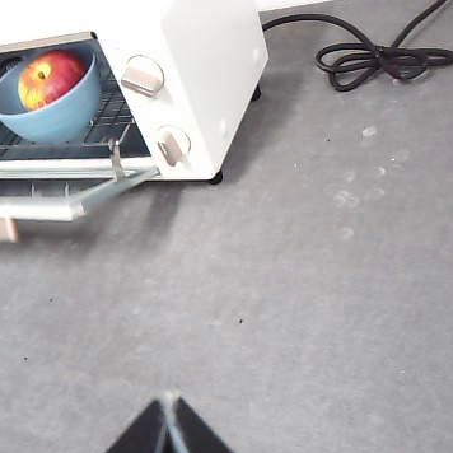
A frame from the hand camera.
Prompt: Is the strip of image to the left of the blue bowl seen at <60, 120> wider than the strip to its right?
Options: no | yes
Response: no

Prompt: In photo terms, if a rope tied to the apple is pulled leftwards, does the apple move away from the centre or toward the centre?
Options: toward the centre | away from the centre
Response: away from the centre

